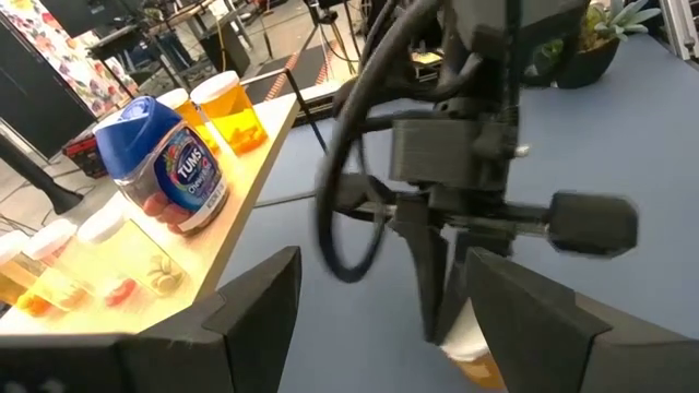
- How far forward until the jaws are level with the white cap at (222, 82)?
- The white cap at (222, 82): 235 millimetres.
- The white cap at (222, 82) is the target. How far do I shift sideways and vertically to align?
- 128 millimetres to the left and 47 millimetres up, roughly.
